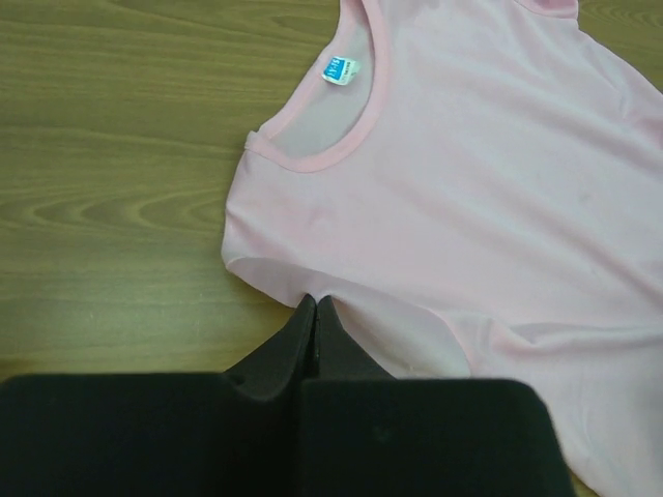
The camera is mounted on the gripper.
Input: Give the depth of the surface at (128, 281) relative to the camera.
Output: 10.6 inches
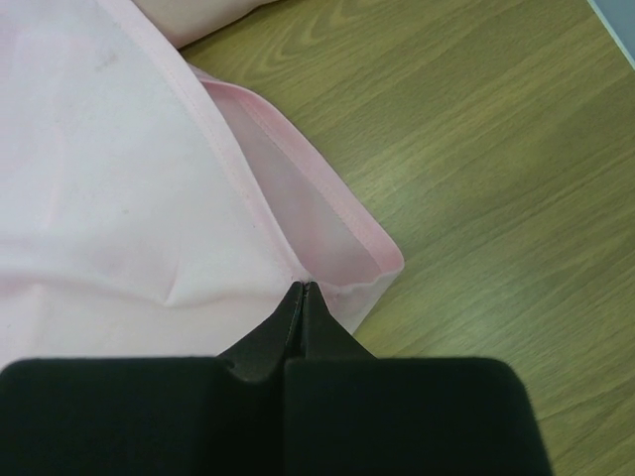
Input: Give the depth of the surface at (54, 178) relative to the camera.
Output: 10.0 inches
